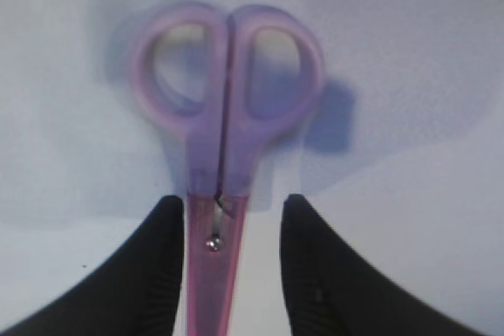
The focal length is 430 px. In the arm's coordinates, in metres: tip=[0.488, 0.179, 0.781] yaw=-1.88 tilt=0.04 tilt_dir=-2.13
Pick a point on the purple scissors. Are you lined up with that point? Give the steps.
Purple scissors: pixel (226, 137)
Spot straight below the gripper: (232, 202)
Error right in the image ~ -0.003 m
Error up in the image ~ 0.021 m
Image right, in the arm's axes = (cos(yaw), sin(yaw)) = (cos(-1.88), sin(-1.88)) = (-0.304, -0.953)
Image up, in the arm's axes = (-sin(yaw), cos(yaw)) = (0.953, -0.304)
Move = error right * image right + error up * image up = -0.003 * (-0.304, -0.953) + 0.021 * (0.953, -0.304) = (0.021, -0.004) m
New position = tip + move = (0.488, 0.179) + (0.021, -0.004) = (0.509, 0.175) m
Length of the move = sqrt(0.021**2 + (-0.004)**2) = 0.021 m
Lined up (within 0.02 m)? 0.021 >= 0.02, so no
